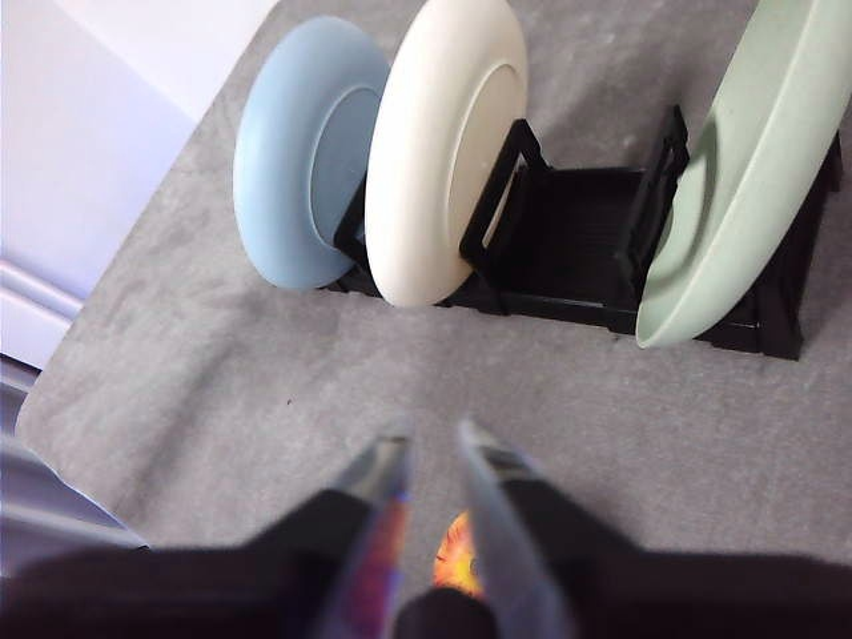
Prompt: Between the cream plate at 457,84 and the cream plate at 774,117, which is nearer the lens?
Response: The cream plate at 774,117

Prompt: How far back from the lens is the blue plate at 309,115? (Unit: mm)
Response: 390 mm

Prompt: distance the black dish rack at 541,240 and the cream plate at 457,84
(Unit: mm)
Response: 159 mm

